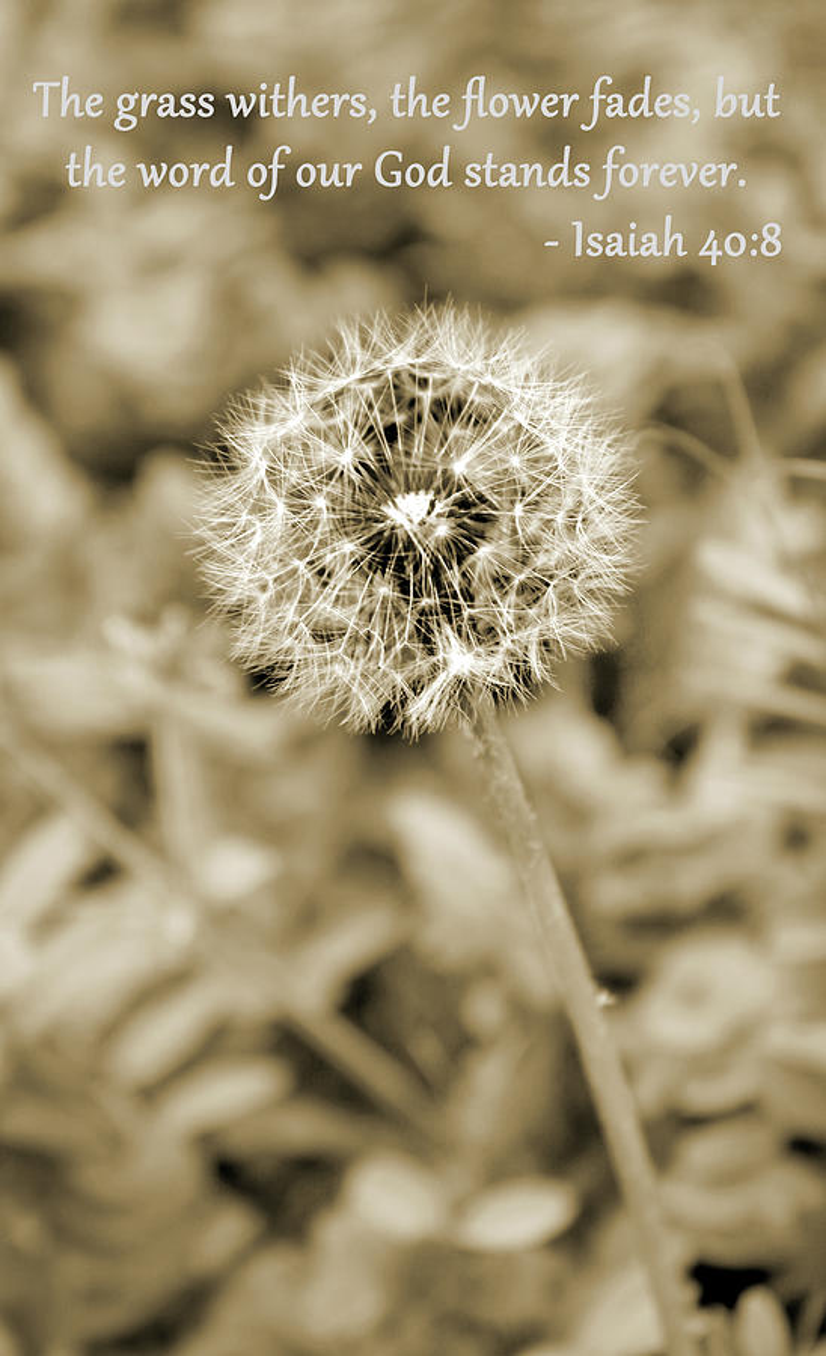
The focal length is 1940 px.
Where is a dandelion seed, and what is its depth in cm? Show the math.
Pixel: (416, 525)
Opposite edges: (214, 591), (621, 452)
Span in pixels = sqrt((621 - 214)^2 + (591 - 452)^2) = 430 px
True span ≈ 3.8 cm
Depth = focal length * true span / span in pixels = 1940 * 3.8 / 430 = 17.1 cm
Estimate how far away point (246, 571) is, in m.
0.18
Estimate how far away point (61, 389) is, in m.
0.37
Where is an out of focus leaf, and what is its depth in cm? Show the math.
Pixel: (222, 1094)
Opposite edges: (159, 1117), (290, 1070)
Span in pixels = sqrt((290 - 159)^2 + (1117 - 1070)^2) = 139 px
True span ≈ 2.0 cm
Depth = focal length * true span / span in pixels = 1940 * 2.0 / 139 = 27.9 cm
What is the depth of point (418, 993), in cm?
33.2
